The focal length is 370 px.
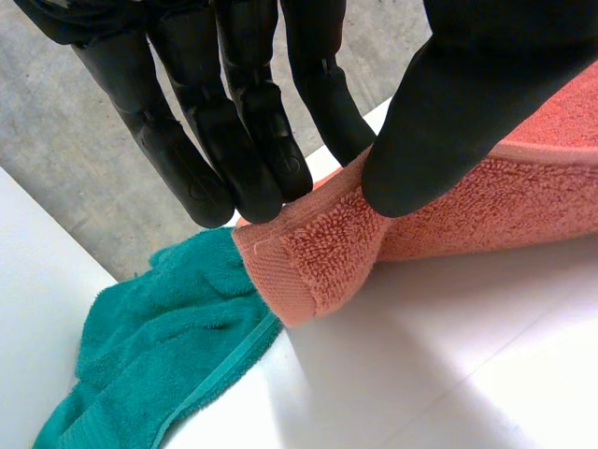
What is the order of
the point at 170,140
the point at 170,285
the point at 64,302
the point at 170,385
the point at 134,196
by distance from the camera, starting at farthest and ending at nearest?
1. the point at 134,196
2. the point at 64,302
3. the point at 170,285
4. the point at 170,385
5. the point at 170,140

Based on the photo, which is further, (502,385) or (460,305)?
(460,305)

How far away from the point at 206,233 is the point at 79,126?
338 mm

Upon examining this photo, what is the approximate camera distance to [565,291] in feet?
0.569

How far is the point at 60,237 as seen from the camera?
55.7cm

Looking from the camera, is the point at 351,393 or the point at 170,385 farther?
the point at 170,385

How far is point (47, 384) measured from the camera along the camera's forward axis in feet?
1.152

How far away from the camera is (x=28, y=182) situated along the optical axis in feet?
1.825

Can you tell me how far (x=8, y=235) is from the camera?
17.81 inches

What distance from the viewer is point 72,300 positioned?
1.552 ft

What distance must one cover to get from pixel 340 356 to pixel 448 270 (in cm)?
8.4

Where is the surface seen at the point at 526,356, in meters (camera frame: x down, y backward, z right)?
(0.057, -0.161, 0.101)

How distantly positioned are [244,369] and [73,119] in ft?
1.637

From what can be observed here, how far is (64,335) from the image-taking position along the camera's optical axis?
1.367ft

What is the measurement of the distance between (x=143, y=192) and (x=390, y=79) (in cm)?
48.7

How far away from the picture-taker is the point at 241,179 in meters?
0.118

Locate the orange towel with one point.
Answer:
(327, 253)

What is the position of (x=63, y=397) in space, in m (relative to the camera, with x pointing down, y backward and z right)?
(0.166, -0.357, -0.232)
